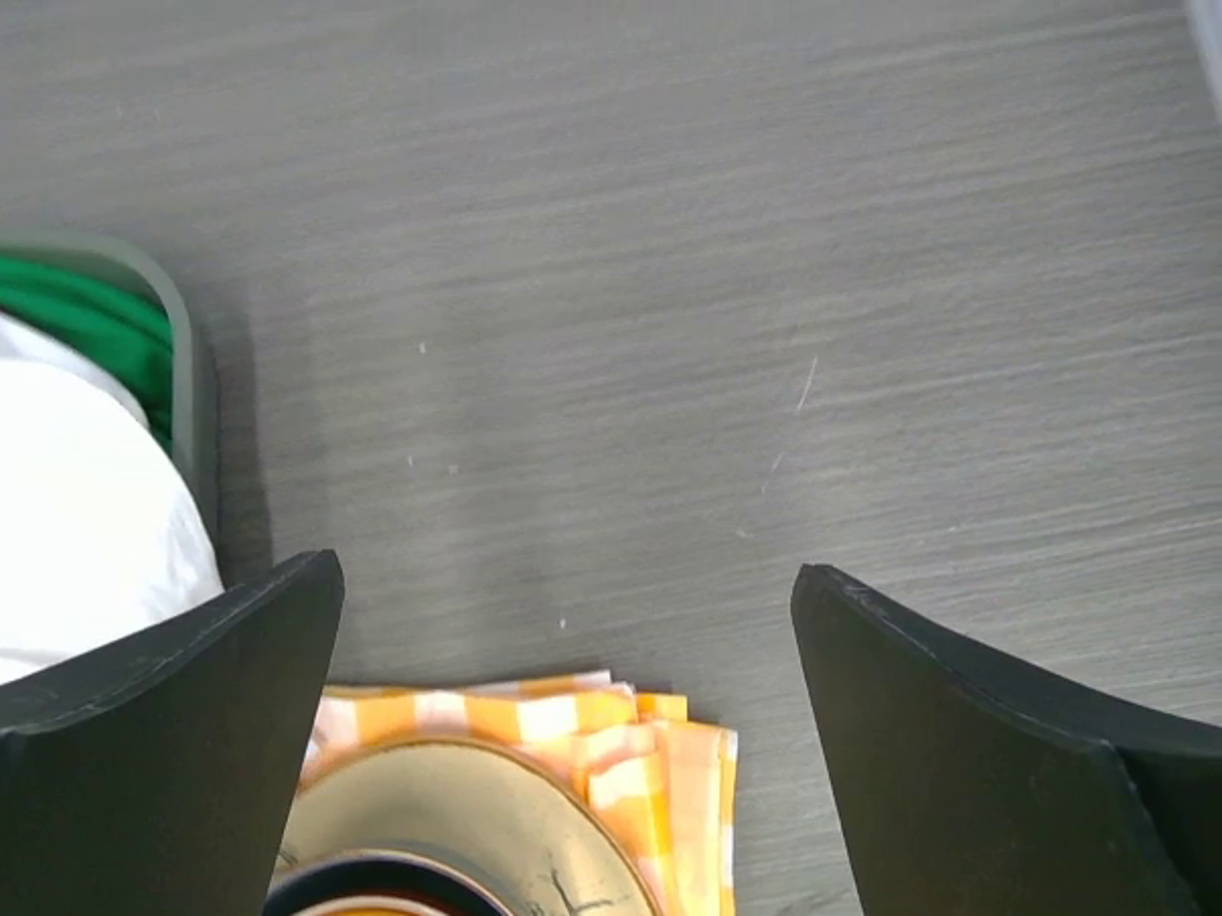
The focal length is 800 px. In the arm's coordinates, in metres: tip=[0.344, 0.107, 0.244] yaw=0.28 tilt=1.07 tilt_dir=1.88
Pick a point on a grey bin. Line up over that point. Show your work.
Grey bin: at (102, 258)
Going straight down, the gripper lands at: (599, 618)
Gap right in the image ≈ -0.215 m
Gap up in the image ≈ 0.152 m
Image right, in the arm's axes = (cos(yaw), sin(yaw)) = (cos(0.28), sin(0.28)) = (0.961, 0.276)
Image up, in the arm's axes = (-sin(yaw), cos(yaw)) = (-0.276, 0.961)
Move = gap right * image right + gap up * image up = -0.215 * (0.961, 0.276) + 0.152 * (-0.276, 0.961) = (-0.249, 0.087) m
Goal = tip + move = (0.344, 0.107) + (-0.249, 0.087) = (0.095, 0.194) m
Distance to move = sqrt((-0.249)^2 + 0.087^2) = 0.264 m
Lined up already (within 0.02 m)? 0.264 >= 0.02, so no
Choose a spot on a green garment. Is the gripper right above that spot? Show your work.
Green garment: at (112, 325)
Going straight down, the gripper lands at: (599, 618)
Gap right in the image ≈ -0.214 m
Gap up in the image ≈ 0.126 m
Image right, in the arm's axes = (cos(yaw), sin(yaw)) = (cos(0.28), sin(0.28)) = (0.961, 0.276)
Image up, in the arm's axes = (-sin(yaw), cos(yaw)) = (-0.276, 0.961)
Move = gap right * image right + gap up * image up = -0.214 * (0.961, 0.276) + 0.126 * (-0.276, 0.961) = (-0.240, 0.062) m
Goal = tip + move = (0.344, 0.107) + (-0.240, 0.062) = (0.104, 0.169) m
Distance to move = sqrt((-0.240)^2 + 0.062^2) = 0.248 m
Lined up (within 0.02 m)? 0.248 >= 0.02, so no
